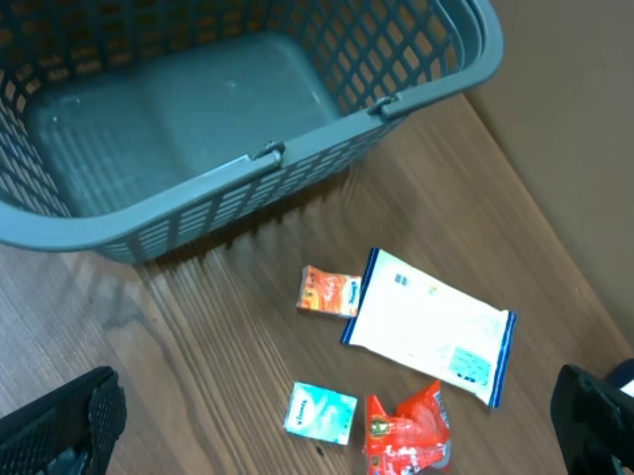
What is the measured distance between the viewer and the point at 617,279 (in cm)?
66.5

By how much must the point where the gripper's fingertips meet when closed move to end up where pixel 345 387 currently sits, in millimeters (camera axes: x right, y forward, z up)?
(32, 435, -152)

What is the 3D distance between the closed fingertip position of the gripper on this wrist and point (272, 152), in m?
0.207

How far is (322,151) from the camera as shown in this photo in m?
0.303

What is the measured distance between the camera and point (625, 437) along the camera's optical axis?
0.227 feet

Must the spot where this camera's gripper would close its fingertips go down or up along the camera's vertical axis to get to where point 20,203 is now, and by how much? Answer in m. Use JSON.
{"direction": "up", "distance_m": 0.057}

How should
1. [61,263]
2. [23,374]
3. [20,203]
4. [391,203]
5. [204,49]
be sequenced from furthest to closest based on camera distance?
[391,203], [204,49], [61,263], [23,374], [20,203]

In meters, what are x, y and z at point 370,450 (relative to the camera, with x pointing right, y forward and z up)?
(0.059, 0.469, -0.236)

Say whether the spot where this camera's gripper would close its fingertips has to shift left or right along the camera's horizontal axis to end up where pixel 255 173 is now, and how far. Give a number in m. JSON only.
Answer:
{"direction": "left", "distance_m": 0.043}

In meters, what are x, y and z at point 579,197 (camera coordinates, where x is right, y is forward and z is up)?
(0.417, 0.657, 0.064)

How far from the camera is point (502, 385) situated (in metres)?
0.563

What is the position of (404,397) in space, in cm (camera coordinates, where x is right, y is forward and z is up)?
(11.4, 54.7, -20.8)

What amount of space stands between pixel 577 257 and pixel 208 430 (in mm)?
627

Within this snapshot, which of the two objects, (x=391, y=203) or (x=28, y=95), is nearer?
(x=28, y=95)

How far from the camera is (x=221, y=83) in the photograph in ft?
1.868

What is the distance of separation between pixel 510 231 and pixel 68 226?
62.8 centimetres

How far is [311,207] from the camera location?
589 millimetres

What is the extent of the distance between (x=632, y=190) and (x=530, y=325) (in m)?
0.242

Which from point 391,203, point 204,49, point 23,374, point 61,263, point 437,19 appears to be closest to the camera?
point 437,19

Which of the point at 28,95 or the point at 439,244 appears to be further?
the point at 439,244

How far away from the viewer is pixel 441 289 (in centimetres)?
57.9

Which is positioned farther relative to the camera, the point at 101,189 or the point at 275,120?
the point at 275,120

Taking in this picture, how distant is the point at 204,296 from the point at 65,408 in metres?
0.448

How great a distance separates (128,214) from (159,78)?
367mm

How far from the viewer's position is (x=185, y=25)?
521 mm

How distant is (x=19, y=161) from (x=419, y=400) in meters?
0.480

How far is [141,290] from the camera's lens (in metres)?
0.498
